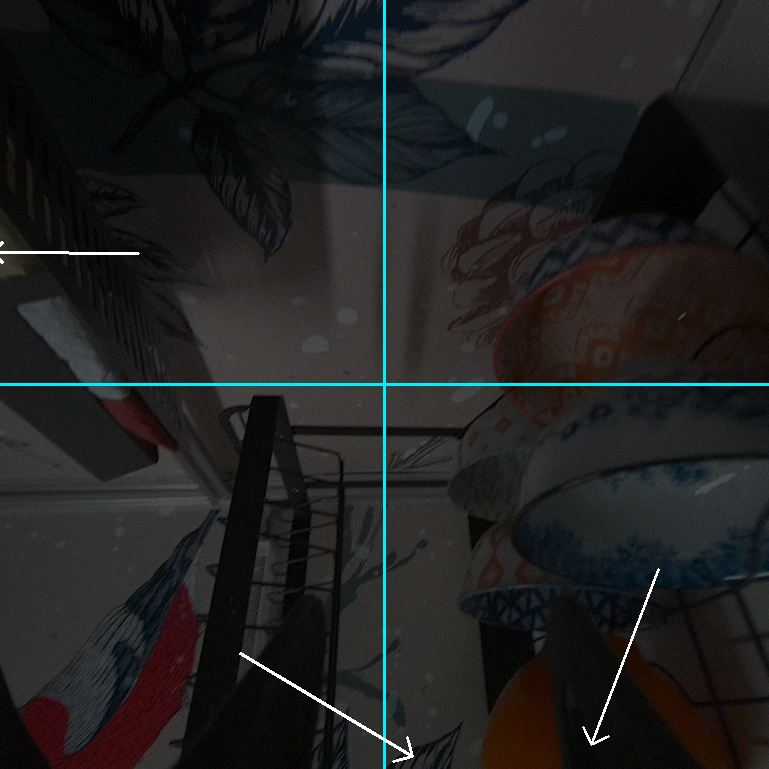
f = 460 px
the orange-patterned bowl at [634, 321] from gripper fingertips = 7.6 inches.
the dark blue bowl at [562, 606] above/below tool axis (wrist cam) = Up by 0.3 inches.
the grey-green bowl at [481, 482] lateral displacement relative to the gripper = Right by 1.3 inches.
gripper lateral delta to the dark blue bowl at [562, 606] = Right by 1.0 inches.
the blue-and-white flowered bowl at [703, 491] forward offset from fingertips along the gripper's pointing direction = 3.6 inches.
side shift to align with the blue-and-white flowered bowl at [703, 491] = Right by 4.7 inches.
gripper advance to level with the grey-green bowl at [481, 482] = 6.9 inches.
